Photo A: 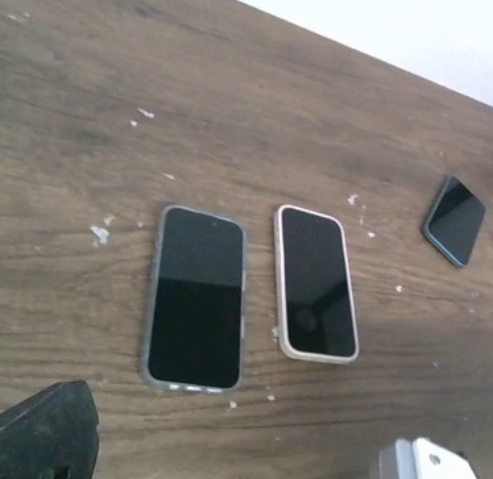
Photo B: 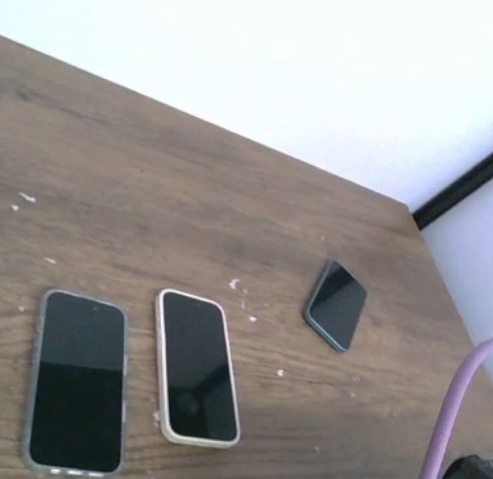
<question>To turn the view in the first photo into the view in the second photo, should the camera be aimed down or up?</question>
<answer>up</answer>
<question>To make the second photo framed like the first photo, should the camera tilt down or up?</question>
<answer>down</answer>
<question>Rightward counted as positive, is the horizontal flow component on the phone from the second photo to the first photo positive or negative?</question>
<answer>positive</answer>
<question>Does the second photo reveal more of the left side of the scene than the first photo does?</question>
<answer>no</answer>
